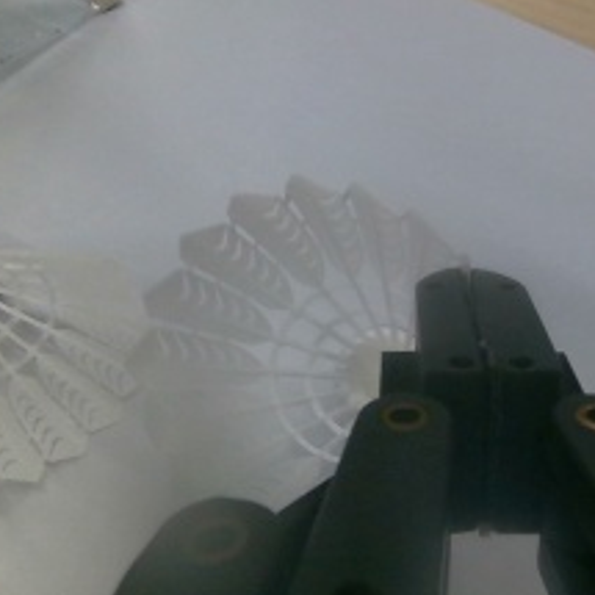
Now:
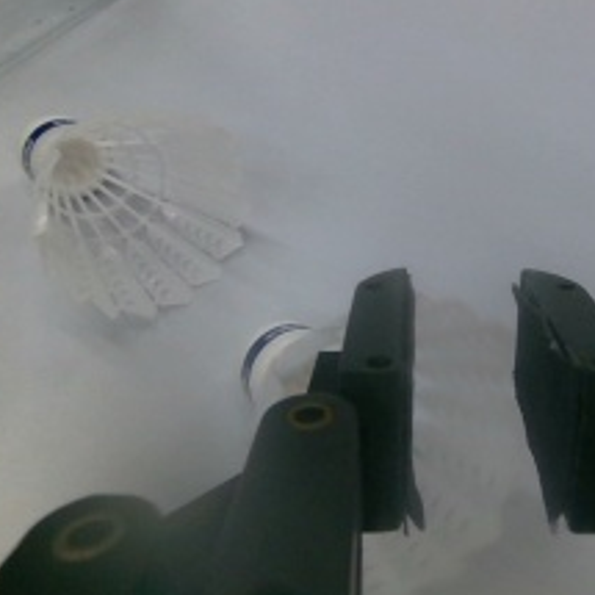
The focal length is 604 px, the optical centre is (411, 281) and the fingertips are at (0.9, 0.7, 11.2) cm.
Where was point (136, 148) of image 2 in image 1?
[21, 271]
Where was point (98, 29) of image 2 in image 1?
out of view
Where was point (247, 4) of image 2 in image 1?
[160, 76]
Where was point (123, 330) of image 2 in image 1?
[2, 496]
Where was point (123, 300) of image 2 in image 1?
[1, 461]
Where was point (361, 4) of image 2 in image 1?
[285, 75]
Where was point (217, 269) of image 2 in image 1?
[118, 409]
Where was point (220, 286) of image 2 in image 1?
[121, 430]
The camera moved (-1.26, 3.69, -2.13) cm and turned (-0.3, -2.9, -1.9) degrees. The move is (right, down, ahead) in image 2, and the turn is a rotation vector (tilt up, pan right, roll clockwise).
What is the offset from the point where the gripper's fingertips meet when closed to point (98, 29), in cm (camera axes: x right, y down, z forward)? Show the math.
Same point in image 1: out of view, so can't triangulate
Depth: about 25.8 cm
Right of the camera: about -13.5 cm
Down from the camera: about -10.9 cm
From the fingertips = (right, down, depth) - fingertips = (-13.5, -10.9, 25.8) - (0.9, 0.7, 11.2) = (-14.4, -11.6, 14.6) cm
Between the fingers? no
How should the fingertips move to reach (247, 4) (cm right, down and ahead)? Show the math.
Same point in image 1: (160, 76)
Lens distortion: small
Corrected for the turn = (160, 76) rotated by (0.3, 2.9, 1.9) degrees = (202, 69)
Shift in y = 69 - 4 = 65 px
Pixels from centre = 69 - 281 = -212 px
Depth = (focal length * move down - pixels from centre * move ahead) / shift = (604 * 3.69 - (-212) * (-2.13)) / 65 = (2228.76 - 451.56) / 65 = 1777.2 / 65 = 27.3 cm
Right of the camera = (x - centre x) * depth / focal length = (247 - 411) * 27.3 / 604 = -7.4 cm
Down from the camera = (y - centre y) * depth / focal length = (4 - 281) * 27.3 / 604 = -12.5 cm
From the fingertips = (right, down, depth) - fingertips = (-7.4, -12.5, 27.3) - (0.9, 0.7, 11.2) = (-8.3, -13.2, 16.1) cm
Between the fingers? no
